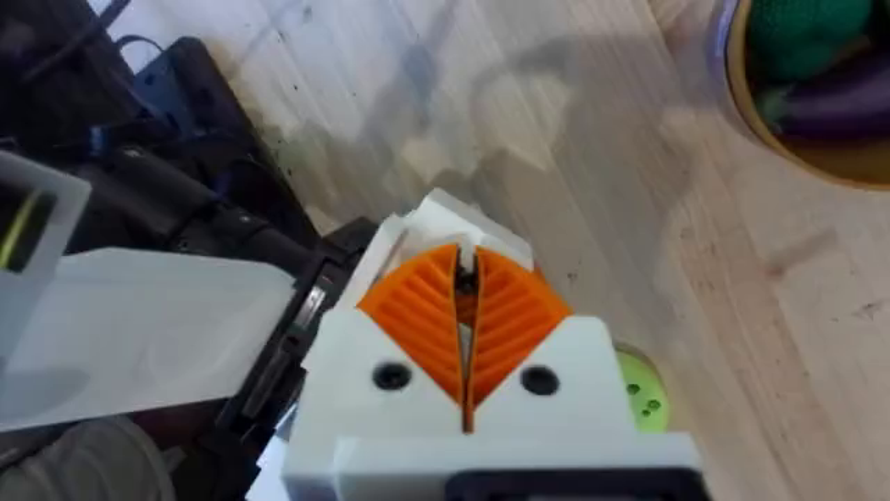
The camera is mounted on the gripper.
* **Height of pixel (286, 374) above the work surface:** 19.5cm
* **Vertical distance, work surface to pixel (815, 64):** 4.6cm
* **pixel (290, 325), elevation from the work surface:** 19.7cm
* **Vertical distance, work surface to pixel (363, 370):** 27.7cm
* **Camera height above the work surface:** 36.7cm
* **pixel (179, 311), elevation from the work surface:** 23.1cm
